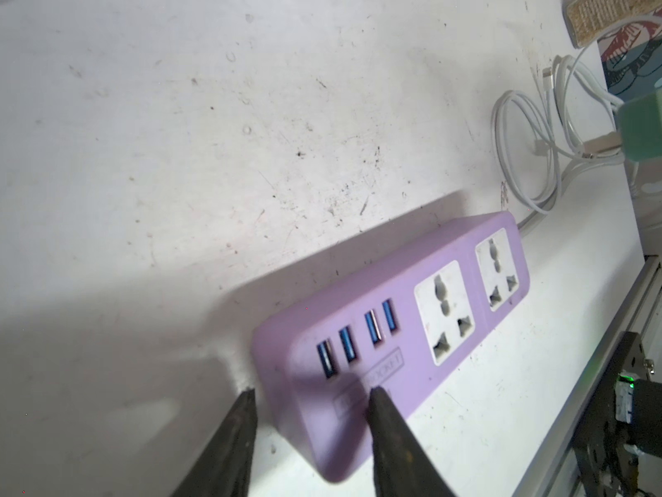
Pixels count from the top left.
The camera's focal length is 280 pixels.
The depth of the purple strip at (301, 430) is 0.086 m.
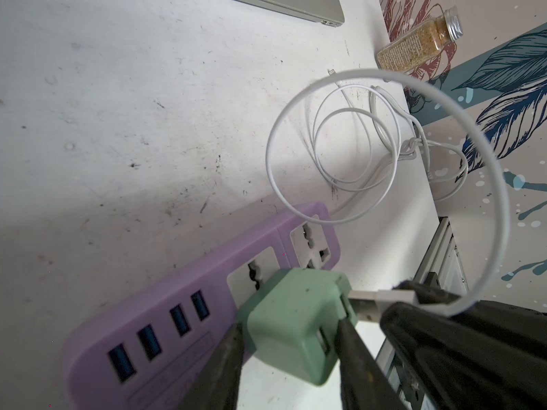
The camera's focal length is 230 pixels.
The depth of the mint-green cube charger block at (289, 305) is 0.100 m.
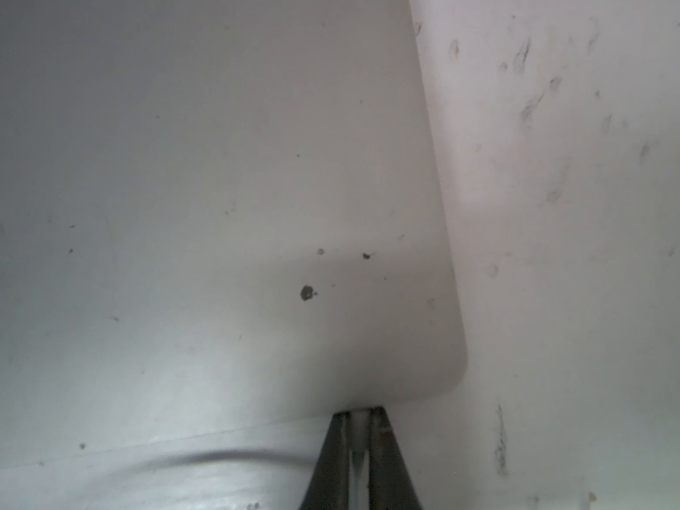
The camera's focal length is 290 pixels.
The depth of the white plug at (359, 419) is 0.095 m.
